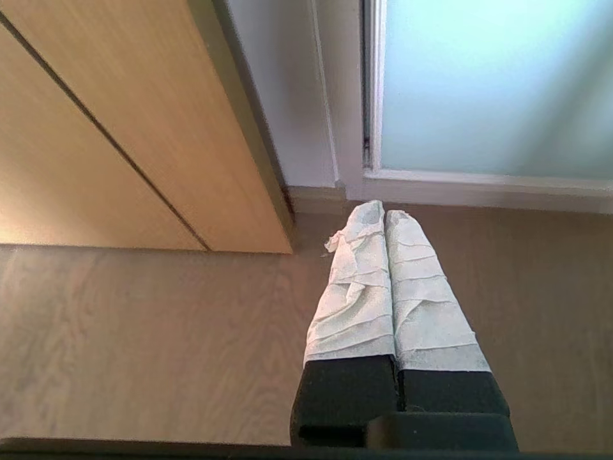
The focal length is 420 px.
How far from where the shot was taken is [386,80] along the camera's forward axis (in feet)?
1.74

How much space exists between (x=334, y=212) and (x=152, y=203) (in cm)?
31.6

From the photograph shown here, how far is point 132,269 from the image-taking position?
776 millimetres

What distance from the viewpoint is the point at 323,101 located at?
0.55 m

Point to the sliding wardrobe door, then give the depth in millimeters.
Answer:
(545,84), 499 millimeters

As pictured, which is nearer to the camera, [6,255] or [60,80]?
[60,80]

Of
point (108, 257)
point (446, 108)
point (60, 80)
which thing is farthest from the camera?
point (108, 257)

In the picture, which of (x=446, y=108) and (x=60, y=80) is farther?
(x=446, y=108)

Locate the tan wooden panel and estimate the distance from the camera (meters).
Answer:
[90,127], 0.460 meters

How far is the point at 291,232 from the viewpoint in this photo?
704 millimetres

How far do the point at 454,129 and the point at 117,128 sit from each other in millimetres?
446

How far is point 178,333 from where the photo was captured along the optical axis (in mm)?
713

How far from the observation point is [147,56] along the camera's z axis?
364mm

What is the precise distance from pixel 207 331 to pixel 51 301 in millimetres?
295

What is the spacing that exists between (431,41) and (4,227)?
0.73 meters

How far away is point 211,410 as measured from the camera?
25.63 inches

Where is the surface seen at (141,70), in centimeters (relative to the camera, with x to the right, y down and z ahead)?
(-14.5, -14.1, 37.9)

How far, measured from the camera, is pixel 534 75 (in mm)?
490

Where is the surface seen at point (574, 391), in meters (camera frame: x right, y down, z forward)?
(0.412, 0.249, 0.594)
